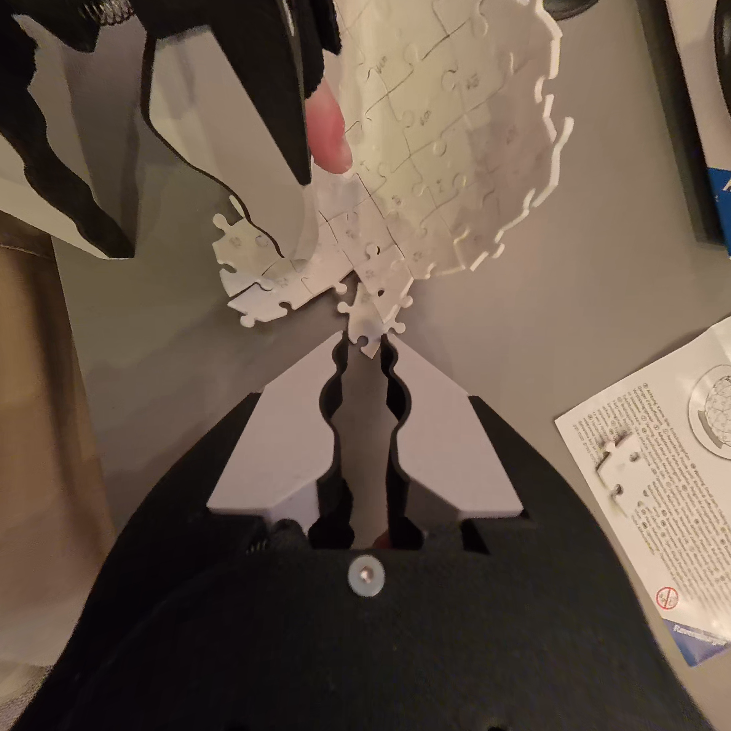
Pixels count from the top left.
**Determine the distance from the point at (661, 587) to the instruction sheet at (652, 494).**
About 4.8 centimetres

**Find the depth of the curved puzzle shell at (455, 138).**
About 11.6 centimetres

**10 centimetres — is the instruction sheet at (652, 494) closer than that to the camera? True or false?**
False

**How long would a straight line from the point at (285, 104) to the curved puzzle shell at (455, 138) be?**
About 7.4 centimetres

**From where this photo was taken, how far away is the point at (181, 448)?**
About 14.9 centimetres

**Distance from camera: which is greater, the point at (647, 163) or the point at (285, 104)?**
The point at (647, 163)

